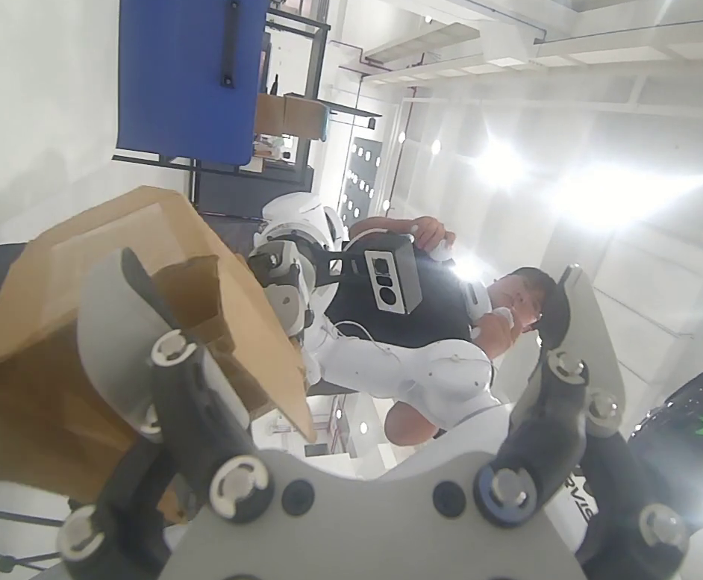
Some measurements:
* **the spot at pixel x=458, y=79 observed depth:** 625.7 centimetres
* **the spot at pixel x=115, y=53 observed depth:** 45.6 centimetres
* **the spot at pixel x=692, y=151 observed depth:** 341.9 centimetres
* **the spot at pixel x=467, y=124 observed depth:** 629.5 centimetres
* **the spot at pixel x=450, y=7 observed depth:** 487.1 centimetres
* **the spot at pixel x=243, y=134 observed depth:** 64.7 centimetres
